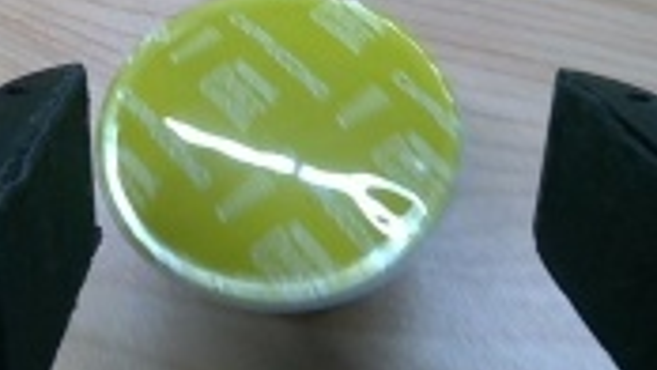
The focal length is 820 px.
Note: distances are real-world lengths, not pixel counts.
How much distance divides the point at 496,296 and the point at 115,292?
0.066 metres

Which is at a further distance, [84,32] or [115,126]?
[84,32]

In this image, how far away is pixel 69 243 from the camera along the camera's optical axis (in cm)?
8.6

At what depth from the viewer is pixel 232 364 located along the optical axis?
0.139 m

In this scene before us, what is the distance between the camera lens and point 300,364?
0.140 meters

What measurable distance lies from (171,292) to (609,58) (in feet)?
0.322

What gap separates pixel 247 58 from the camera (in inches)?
4.81

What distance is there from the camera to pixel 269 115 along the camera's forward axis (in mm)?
118

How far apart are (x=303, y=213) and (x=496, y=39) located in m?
0.078

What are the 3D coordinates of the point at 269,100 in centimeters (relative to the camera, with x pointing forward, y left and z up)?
(11.9, 0.9, 1.2)

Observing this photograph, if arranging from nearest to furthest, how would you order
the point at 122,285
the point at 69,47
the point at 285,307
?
1. the point at 285,307
2. the point at 122,285
3. the point at 69,47

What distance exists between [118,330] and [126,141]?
0.041 meters

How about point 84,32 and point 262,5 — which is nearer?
point 262,5

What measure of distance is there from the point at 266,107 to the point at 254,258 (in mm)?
23

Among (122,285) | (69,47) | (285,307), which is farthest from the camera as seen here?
(69,47)

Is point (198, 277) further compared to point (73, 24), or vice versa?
point (73, 24)

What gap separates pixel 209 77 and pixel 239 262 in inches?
1.15

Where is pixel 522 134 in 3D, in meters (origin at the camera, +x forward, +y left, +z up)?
(0.161, -0.037, 0.010)

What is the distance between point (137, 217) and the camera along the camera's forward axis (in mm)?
112

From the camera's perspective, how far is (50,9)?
17.3 centimetres

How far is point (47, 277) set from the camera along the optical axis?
0.079 metres

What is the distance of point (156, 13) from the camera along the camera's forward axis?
17.3cm

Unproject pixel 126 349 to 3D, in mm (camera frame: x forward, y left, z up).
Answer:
(140, 35, -28)
